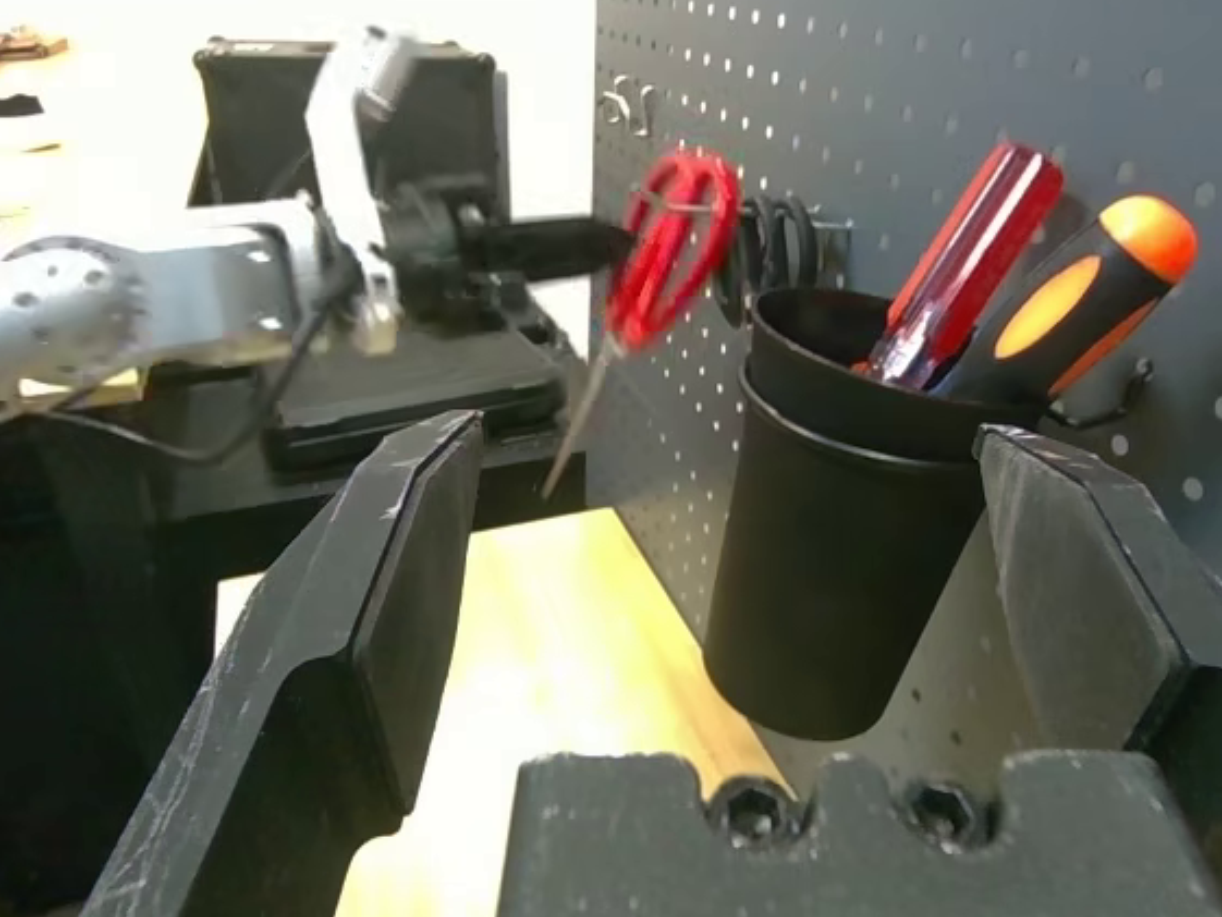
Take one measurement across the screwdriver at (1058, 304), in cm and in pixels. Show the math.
Real size ~ 2.4 cm
Endpoints: (1030, 276), (1106, 351)
Size in pixels = sqrt((1106 - 1030)**2 + (351 - 276)**2) = 107 px
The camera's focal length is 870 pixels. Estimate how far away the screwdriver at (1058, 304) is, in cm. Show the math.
Distance = focal length * real size / size in pixels = 870 * 2.4 / 107 = 19.5 cm
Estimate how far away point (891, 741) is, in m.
0.375
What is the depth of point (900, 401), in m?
0.200
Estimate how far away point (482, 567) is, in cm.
62.2
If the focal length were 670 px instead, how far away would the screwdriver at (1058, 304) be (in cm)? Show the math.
Distance = focal length * real size / size in pixels = 670 * 2.4 / 107 = 15.0 cm
